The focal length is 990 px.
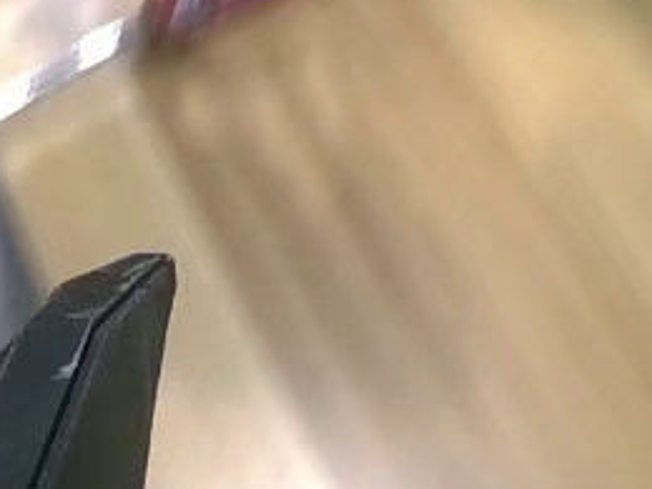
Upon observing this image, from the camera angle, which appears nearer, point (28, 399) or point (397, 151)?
point (28, 399)

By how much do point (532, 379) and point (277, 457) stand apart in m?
0.089

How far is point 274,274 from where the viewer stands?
0.336 m

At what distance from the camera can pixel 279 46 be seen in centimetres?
37.3

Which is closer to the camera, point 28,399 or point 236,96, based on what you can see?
point 28,399

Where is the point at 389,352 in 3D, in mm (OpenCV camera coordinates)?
(21, 35, 328)

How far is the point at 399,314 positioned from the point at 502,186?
2.53 inches

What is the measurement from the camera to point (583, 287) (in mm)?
346

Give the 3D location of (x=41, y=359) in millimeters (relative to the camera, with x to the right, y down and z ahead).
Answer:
(-27, 11, 98)

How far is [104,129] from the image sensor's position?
351mm

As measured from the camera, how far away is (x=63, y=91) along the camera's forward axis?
35.5cm

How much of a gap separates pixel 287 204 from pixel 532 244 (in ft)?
0.289

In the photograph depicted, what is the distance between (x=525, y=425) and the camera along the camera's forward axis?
0.324 meters

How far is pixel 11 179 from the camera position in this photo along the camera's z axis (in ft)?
1.116

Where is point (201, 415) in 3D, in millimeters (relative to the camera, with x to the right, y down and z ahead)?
(-39, 53, 314)

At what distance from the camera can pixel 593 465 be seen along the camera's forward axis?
12.63 inches

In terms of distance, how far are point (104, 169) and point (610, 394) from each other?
188mm

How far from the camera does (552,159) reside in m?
0.366

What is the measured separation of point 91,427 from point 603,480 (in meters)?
0.257

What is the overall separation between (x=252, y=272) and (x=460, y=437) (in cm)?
8.7
